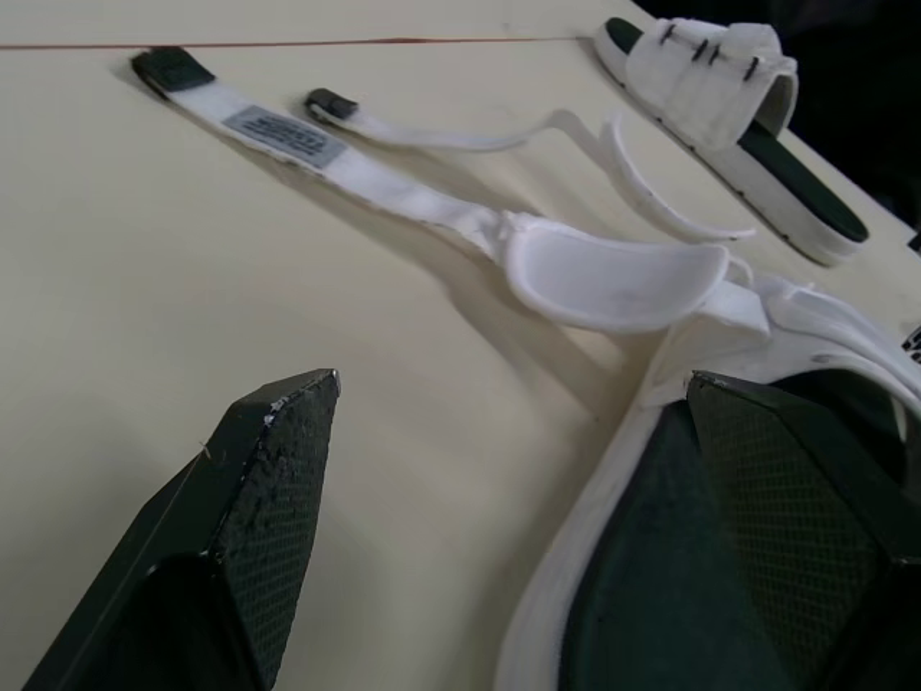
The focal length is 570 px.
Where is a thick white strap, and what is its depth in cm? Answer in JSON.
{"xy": [711, 78], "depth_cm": 40.7}
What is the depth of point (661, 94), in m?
0.424
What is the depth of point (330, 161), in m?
0.213
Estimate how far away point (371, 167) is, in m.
0.222
